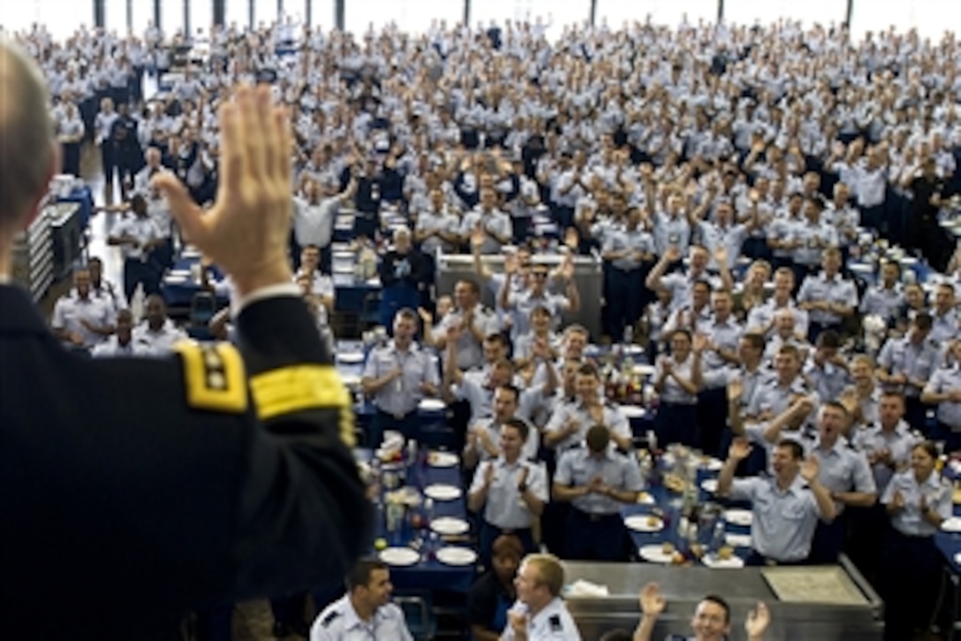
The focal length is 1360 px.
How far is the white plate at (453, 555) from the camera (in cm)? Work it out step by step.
Edge pixels: (435, 554), (477, 557)
Actual size ≈ 21.7 cm
Apparent size = √((477 − 435)² + (557 − 554)²) = 42 px
Distance = focal length × actual size ÷ apparent size = 1360 × 21.7 ÷ 42 = 702.7 cm
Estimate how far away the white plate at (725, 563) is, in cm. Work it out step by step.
Edge pixels: (701, 559), (744, 563)
Actual size ≈ 22.1 cm
Apparent size = √((744 − 701)² + (563 − 559)²) = 43 px
Distance = focal length × actual size ÷ apparent size = 1360 × 22.1 ÷ 43 = 699.0 cm
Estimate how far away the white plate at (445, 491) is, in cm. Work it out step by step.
Edge pixels: (422, 490), (462, 493)
Actual size ≈ 22.7 cm
Apparent size = √((462 − 422)² + (493 − 490)²) = 40 px
Distance = focal length × actual size ÷ apparent size = 1360 × 22.7 ÷ 40 = 771.8 cm
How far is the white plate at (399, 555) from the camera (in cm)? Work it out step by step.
Edge pixels: (378, 556), (420, 556)
Actual size ≈ 21.4 cm
Apparent size = 420 − 378 = 42 px
Distance = focal length × actual size ÷ apparent size = 1360 × 21.4 ÷ 42 = 693.0 cm
